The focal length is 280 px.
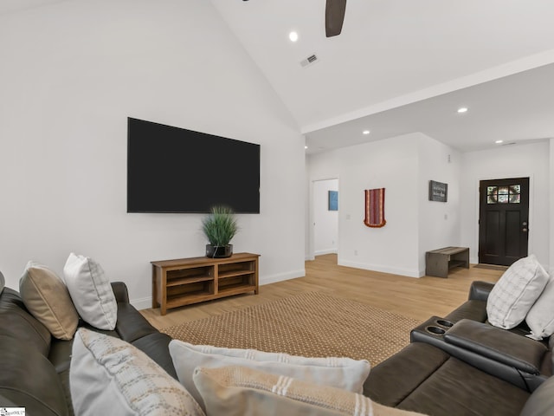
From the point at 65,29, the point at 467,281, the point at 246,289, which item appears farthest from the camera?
the point at 467,281

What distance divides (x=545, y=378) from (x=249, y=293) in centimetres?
336

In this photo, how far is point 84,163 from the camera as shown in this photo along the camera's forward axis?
2.97 m

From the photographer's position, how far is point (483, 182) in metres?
6.41

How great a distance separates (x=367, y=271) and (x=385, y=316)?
2524 millimetres

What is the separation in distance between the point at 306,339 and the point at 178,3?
427 cm

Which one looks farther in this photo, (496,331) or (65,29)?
(65,29)

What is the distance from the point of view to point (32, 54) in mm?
2719

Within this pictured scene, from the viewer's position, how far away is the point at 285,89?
459 centimetres

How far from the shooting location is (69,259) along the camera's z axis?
1.94 meters

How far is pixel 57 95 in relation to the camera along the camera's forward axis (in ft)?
9.28

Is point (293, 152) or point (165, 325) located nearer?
point (165, 325)

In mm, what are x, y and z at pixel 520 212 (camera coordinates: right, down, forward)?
(5116, 100, 5941)

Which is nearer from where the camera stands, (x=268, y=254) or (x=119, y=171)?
(x=119, y=171)

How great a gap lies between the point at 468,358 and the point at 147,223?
128 inches

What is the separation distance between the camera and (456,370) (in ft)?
4.10

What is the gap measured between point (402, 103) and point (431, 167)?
2.18 meters

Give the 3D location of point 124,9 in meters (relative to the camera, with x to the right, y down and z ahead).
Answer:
(-1.75, -2.28, 3.25)

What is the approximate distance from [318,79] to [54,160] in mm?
3454

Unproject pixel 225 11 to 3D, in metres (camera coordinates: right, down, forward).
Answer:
(-0.73, -2.76, 3.99)

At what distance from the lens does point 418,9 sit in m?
2.90

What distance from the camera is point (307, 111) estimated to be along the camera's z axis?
15.6ft

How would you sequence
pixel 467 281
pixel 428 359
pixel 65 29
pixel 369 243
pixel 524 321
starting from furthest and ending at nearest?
pixel 369 243, pixel 467 281, pixel 65 29, pixel 524 321, pixel 428 359
